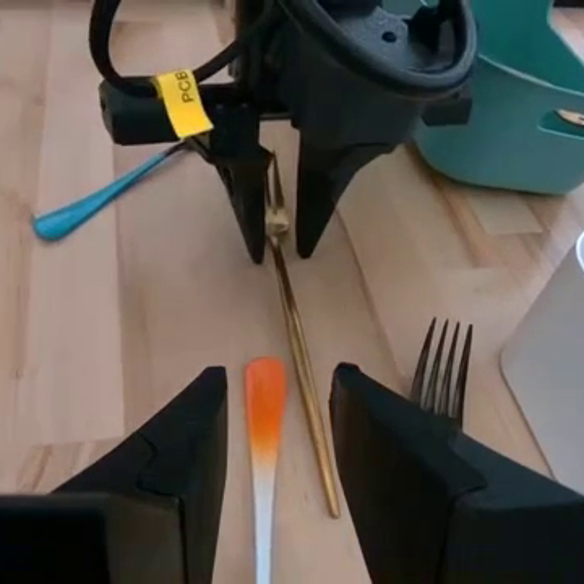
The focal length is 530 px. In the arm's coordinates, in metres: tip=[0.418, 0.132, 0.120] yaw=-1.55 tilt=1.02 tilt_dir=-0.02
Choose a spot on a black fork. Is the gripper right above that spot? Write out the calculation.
Black fork: pixel (438, 390)
Spot straight below the gripper: (235, 540)
Offset right in the image ≈ 0.103 m
Offset up in the image ≈ 0.072 m
Image right, in the arm's axes = (cos(yaw), sin(yaw)) = (cos(-1.55), sin(-1.55)) = (0.021, -1.000)
Image up, in the arm's axes = (-sin(yaw), cos(yaw)) = (1.000, 0.021)
Move = offset right · image right + offset up · image up = 0.103 · (0.021, -1.000) + 0.072 · (1.000, 0.021) = (0.074, -0.101) m
Goal = tip + move = (0.418, 0.132) + (0.074, -0.101) = (0.492, 0.031) m
Length of the move = √(0.074² + (-0.101)²) = 0.125 m
Lined up (within 0.02 m)? 0.125 ≥ 0.02, so no
